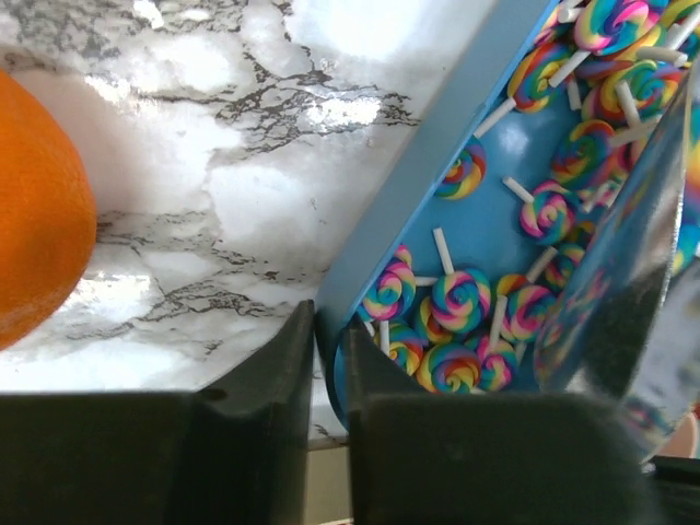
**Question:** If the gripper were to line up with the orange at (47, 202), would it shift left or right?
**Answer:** Left.

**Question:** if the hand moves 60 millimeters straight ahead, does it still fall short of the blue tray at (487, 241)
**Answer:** No.

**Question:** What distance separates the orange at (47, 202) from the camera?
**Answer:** 89 millimeters.

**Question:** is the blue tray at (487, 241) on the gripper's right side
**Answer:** Yes.

